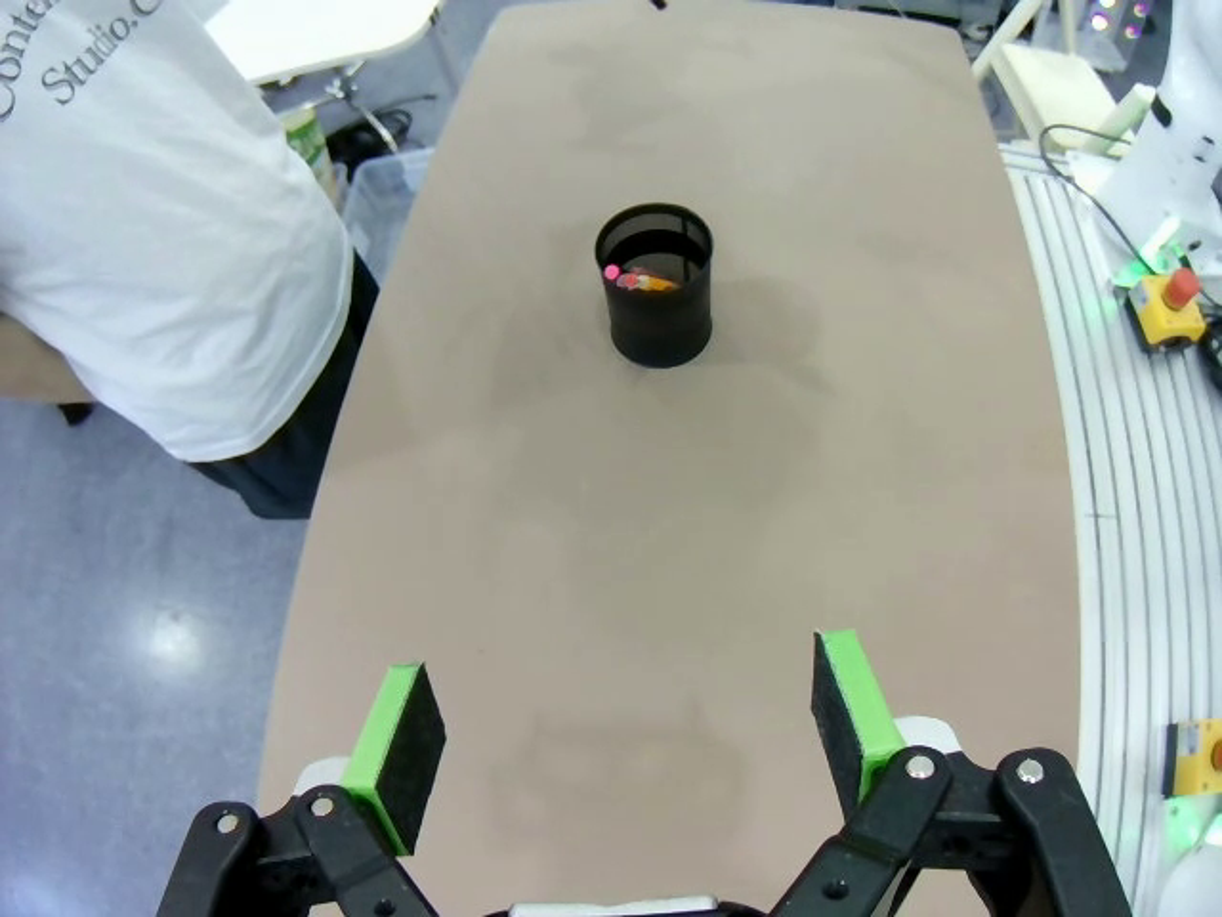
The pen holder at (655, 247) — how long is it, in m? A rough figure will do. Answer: 0.12 m.
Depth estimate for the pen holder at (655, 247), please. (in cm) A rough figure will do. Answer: 50 cm.
